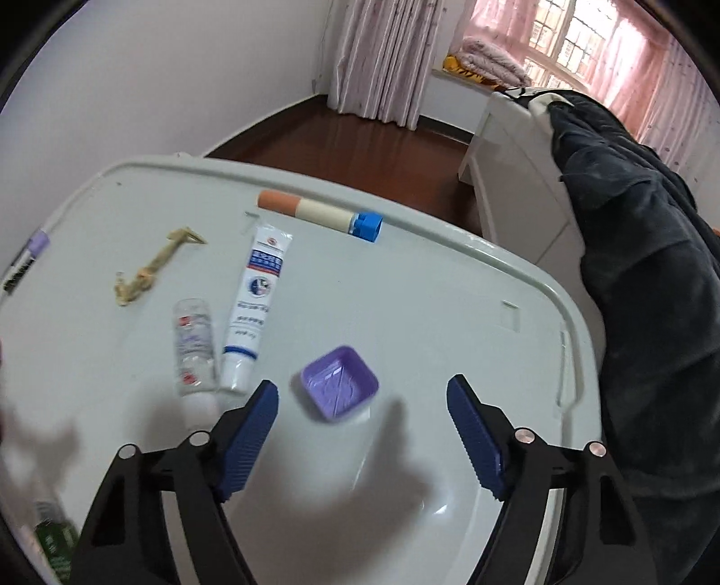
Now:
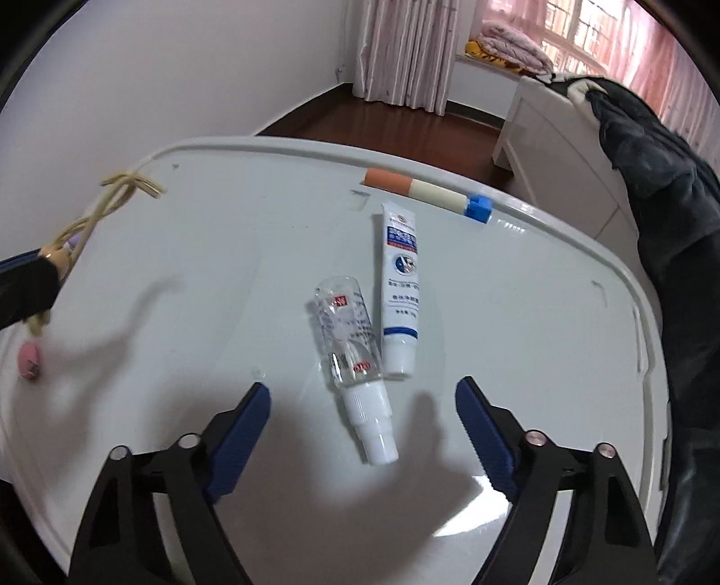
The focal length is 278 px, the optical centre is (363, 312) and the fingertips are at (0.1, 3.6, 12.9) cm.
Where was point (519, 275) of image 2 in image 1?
[398, 295]
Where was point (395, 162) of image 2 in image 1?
[299, 180]
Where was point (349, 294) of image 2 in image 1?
[193, 315]
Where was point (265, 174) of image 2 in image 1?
[183, 195]
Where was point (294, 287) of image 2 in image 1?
[168, 307]
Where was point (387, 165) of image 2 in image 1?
[289, 184]
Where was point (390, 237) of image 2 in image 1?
[252, 261]
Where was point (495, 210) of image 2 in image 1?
[391, 227]
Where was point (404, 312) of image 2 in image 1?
[243, 332]
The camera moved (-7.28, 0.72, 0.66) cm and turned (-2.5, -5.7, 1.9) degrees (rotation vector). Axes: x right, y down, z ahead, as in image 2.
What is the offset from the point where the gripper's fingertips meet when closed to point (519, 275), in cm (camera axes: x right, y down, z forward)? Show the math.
Same point in image 1: (398, 295)
Lens distortion: too large to triangulate
Depth ≈ 17.7 cm
Right of the camera ≈ 11.4 cm
Down from the camera ≈ -2.7 cm
Offset = (right, down, depth) - fingertips = (11.4, -2.7, 17.7) - (0.1, 3.6, 12.9) = (11.3, -6.3, 4.8) cm
Between the fingers? no
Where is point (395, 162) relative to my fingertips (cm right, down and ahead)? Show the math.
Same point in image 1: (299, 180)
Lens distortion: too large to triangulate
Depth ≈ 22.5 cm
Right of the camera ≈ 3.0 cm
Down from the camera ≈ -13.6 cm
Offset = (right, down, depth) - fingertips = (3.0, -13.6, 22.5) - (0.1, 3.6, 12.9) = (2.9, -17.2, 9.6) cm
Between the fingers? no
